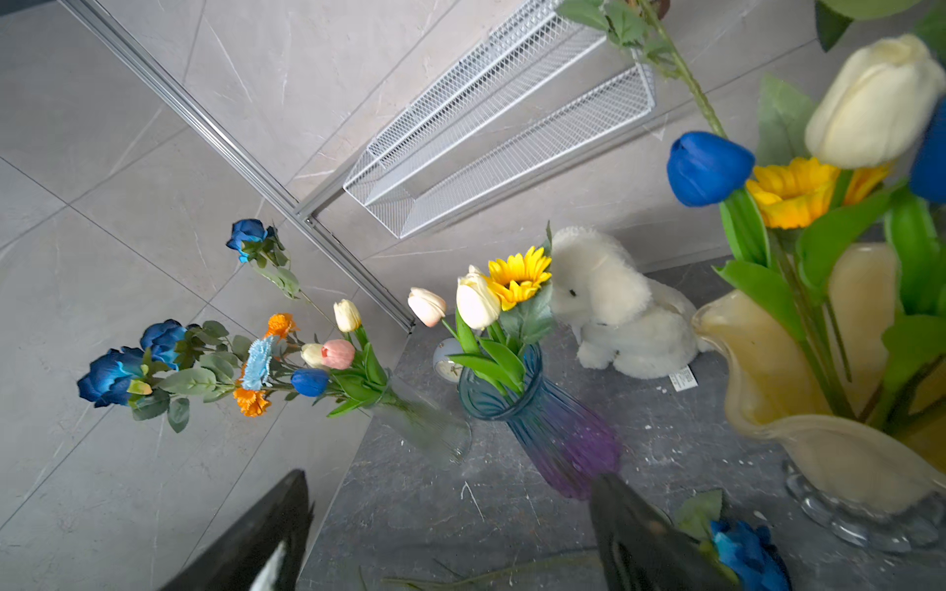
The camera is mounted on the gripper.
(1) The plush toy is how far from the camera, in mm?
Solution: About 358 mm.
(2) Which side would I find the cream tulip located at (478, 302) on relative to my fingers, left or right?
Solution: Right.
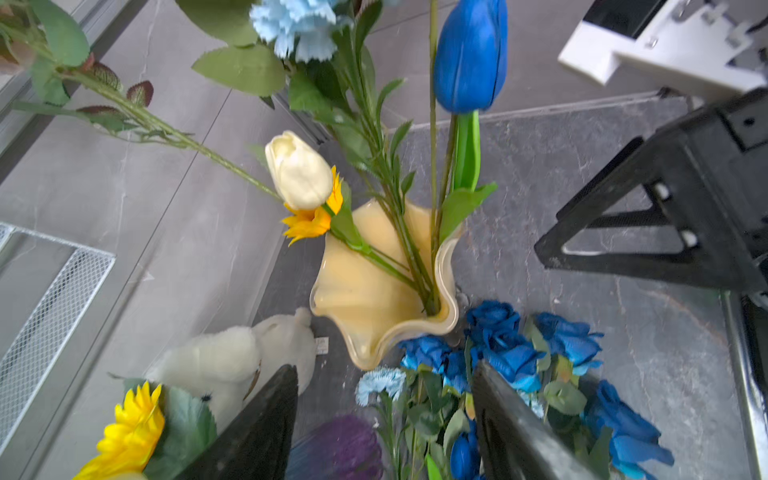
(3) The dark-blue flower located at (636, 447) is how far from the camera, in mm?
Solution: About 245 mm.
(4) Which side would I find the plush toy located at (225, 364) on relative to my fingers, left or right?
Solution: Left.
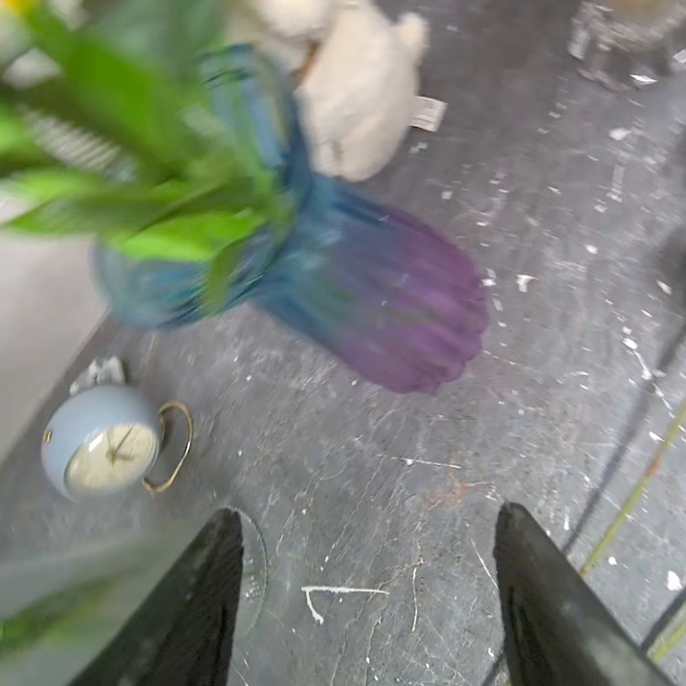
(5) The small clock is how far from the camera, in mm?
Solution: About 377 mm.
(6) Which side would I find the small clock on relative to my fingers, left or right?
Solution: Left.
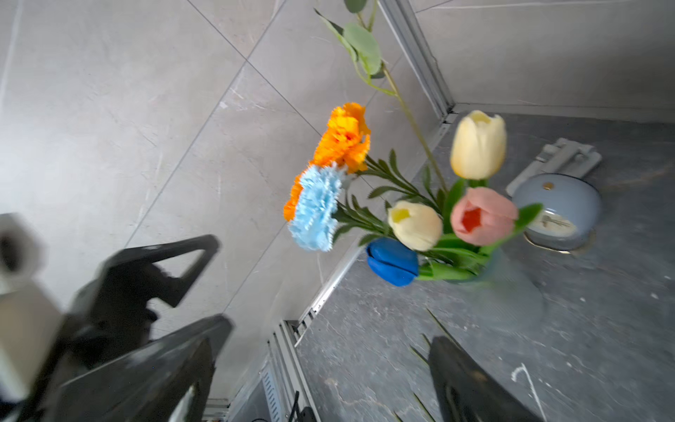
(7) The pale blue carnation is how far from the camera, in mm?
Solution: About 178 mm.
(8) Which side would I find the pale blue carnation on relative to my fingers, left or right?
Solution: Left.
